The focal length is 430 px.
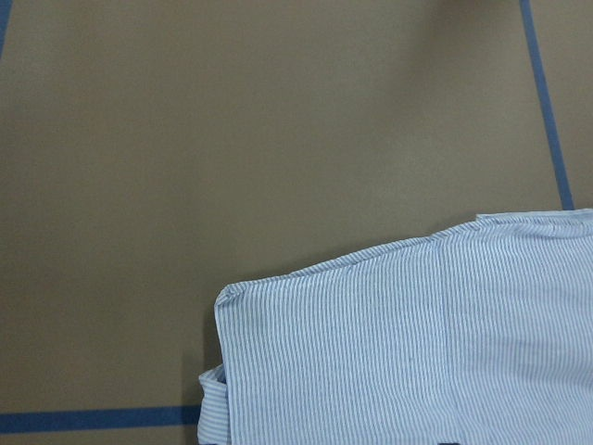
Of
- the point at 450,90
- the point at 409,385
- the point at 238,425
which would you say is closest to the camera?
the point at 238,425

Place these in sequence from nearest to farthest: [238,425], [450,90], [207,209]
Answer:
[238,425]
[207,209]
[450,90]

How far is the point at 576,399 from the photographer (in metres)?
0.263

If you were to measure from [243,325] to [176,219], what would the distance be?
0.254ft

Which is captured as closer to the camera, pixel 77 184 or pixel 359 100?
pixel 77 184

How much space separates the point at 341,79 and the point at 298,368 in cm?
20.2

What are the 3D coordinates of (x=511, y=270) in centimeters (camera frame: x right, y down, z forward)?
(13.8, 2.9, 27.7)

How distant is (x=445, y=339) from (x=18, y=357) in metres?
0.238

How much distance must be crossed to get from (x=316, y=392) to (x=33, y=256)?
175 millimetres

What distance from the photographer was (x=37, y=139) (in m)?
0.262

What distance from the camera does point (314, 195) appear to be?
0.925 feet

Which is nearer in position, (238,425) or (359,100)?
(238,425)

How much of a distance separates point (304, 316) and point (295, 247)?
4.5 centimetres

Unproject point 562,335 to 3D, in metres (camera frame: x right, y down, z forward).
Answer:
(0.166, 0.069, 0.268)

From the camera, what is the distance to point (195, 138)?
11.03 inches

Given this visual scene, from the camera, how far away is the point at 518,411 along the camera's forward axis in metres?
0.253

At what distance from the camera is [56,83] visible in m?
0.275

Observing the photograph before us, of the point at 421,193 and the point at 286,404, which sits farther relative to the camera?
the point at 421,193

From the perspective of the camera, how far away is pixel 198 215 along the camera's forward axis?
265mm

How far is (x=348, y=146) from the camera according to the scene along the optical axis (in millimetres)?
297

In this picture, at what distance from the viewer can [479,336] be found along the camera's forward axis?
10.29 inches

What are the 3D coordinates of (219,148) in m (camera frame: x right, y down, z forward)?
(-0.051, -0.050, 0.281)

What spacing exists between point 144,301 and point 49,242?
6.4 centimetres
